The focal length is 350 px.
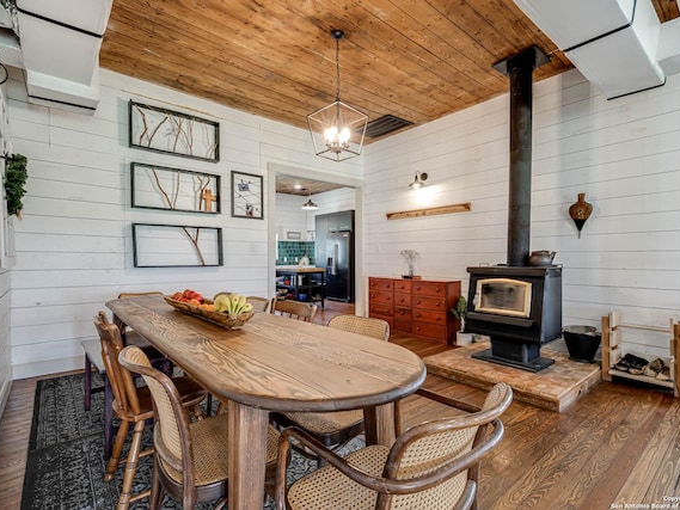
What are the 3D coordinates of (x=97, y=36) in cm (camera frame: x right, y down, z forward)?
(-159, -143, 228)

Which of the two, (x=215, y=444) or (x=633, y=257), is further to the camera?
(x=633, y=257)

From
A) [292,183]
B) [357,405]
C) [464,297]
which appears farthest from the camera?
[292,183]

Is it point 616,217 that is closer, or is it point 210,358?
point 210,358

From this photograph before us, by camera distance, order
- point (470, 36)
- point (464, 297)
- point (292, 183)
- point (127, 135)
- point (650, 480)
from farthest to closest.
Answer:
1. point (292, 183)
2. point (464, 297)
3. point (127, 135)
4. point (470, 36)
5. point (650, 480)

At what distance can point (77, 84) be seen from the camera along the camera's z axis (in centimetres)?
287

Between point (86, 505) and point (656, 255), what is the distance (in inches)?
175

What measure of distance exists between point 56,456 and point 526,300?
139 inches

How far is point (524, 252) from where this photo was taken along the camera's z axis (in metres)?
3.41

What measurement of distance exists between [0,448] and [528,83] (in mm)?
4880

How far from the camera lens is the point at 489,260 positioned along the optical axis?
4369mm

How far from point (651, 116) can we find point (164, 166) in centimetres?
479

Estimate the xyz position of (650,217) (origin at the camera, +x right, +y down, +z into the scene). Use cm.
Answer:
(278, -33, 325)

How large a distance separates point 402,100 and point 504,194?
1.66 metres

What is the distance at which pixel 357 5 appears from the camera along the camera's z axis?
266 centimetres

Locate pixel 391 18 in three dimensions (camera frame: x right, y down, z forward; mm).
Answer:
(404, -1875, 2824)

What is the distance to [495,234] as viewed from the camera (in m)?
4.33

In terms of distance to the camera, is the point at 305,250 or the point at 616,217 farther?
the point at 305,250

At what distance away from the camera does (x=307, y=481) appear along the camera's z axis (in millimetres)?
1111

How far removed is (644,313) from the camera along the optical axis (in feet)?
10.8

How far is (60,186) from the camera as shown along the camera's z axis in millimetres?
3305

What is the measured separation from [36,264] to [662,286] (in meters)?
5.63

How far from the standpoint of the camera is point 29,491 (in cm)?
169
